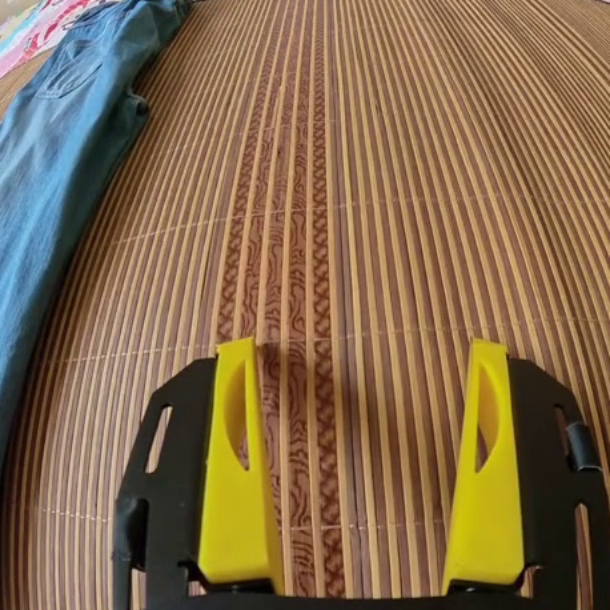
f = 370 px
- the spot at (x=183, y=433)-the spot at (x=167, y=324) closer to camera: the spot at (x=183, y=433)
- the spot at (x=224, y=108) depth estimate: 9.2 inches
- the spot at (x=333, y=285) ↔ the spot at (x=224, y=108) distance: 6.4 inches
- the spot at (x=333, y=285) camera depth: 5.9 inches
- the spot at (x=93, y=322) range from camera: 6.7 inches
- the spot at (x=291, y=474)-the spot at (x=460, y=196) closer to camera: the spot at (x=291, y=474)
